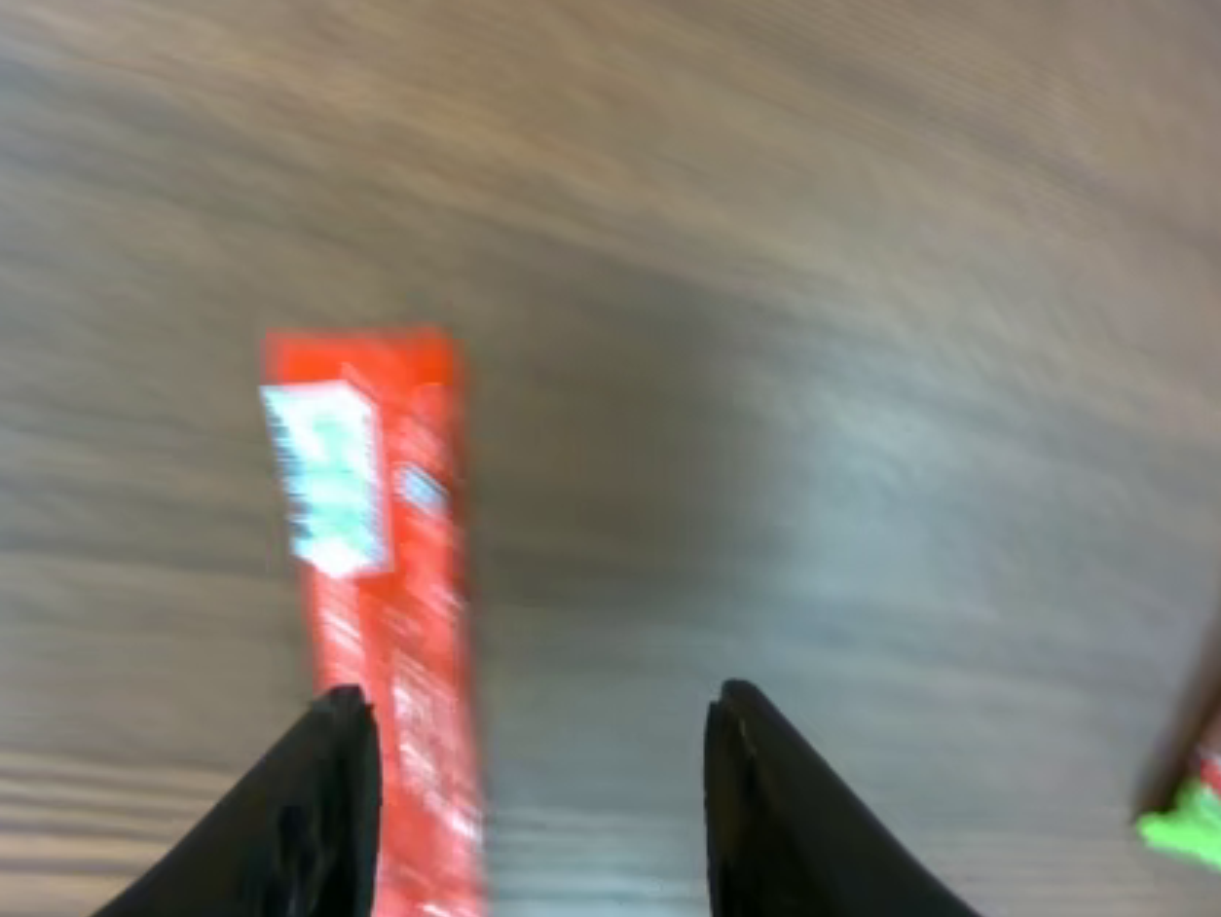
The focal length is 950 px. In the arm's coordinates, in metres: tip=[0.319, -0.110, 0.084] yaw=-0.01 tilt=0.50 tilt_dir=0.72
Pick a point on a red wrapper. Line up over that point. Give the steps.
Red wrapper: at (360, 395)
Where the gripper would land: (354, 511)
Gap right in the image ≈ 0.002 m
Gap up in the image ≈ 0.022 m
Image right, in the arm's axes = (cos(yaw), sin(yaw)) = (cos(-0.01), sin(-0.01)) = (1.000, -0.010)
Image up, in the arm's axes = (-sin(yaw), cos(yaw)) = (0.010, 1.000)
Move = gap right * image right + gap up * image up = 0.002 * (1.000, -0.010) + 0.022 * (0.010, 1.000) = (0.002, 0.022) m
Target = tip + move = (0.319, -0.110) + (0.002, 0.022) = (0.321, -0.088) m
Distance to move = sqrt(0.002^2 + 0.022^2) = 0.022 m
Lined up already (within 0.02 m)? 0.022 >= 0.02, so no
